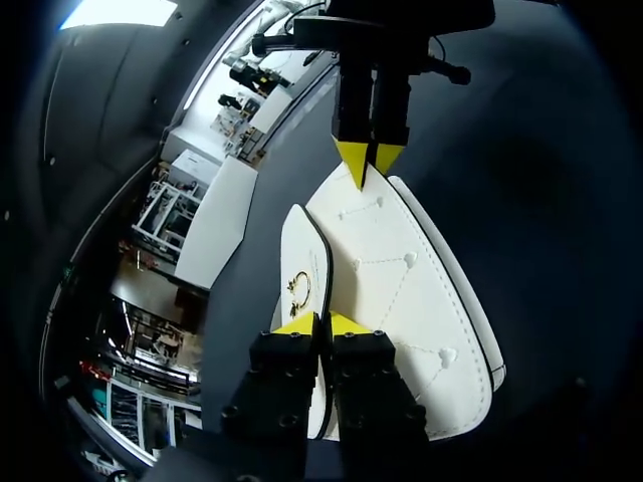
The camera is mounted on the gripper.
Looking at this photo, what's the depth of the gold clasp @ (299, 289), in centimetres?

15.6 centimeters.

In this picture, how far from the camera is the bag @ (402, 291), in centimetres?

10.3 centimeters.

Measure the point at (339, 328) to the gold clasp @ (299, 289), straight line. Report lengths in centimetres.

6.7 centimeters.

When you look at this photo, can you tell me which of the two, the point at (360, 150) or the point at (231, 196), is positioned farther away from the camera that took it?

The point at (231, 196).

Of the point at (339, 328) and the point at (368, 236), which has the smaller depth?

The point at (339, 328).

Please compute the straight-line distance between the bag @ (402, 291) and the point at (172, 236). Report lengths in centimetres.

365.4 centimeters.

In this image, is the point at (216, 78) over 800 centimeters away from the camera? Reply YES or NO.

NO.

